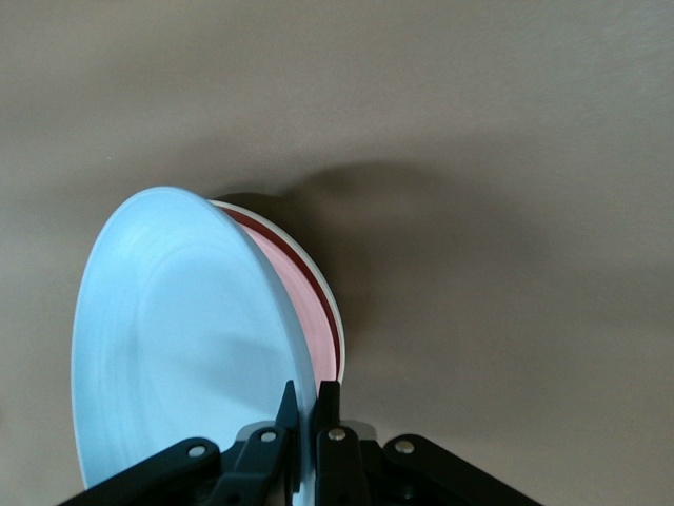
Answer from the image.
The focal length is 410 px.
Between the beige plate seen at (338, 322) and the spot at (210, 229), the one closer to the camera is the spot at (210, 229).
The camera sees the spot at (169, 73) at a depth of 27.8cm.
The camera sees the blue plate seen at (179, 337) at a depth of 22.0cm.
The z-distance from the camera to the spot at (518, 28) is 19.7cm.
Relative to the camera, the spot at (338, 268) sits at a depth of 27.5cm.
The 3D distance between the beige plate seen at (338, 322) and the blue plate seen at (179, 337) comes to 9.0cm.
